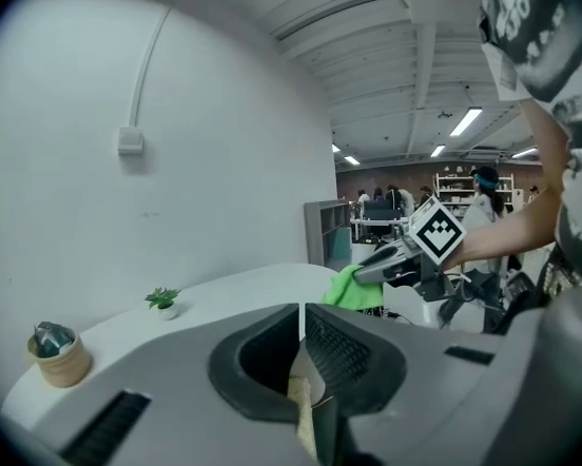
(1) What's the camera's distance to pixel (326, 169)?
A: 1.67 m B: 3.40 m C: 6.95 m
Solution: A
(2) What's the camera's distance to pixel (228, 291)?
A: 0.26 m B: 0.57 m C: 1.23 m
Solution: B
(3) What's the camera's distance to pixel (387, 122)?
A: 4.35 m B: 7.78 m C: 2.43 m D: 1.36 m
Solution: C
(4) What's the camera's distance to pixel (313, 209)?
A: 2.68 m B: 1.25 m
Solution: B
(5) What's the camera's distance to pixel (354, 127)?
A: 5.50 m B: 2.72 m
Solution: B
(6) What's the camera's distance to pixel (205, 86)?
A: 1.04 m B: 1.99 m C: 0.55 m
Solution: C
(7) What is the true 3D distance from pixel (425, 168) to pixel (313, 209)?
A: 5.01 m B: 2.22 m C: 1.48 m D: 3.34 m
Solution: A
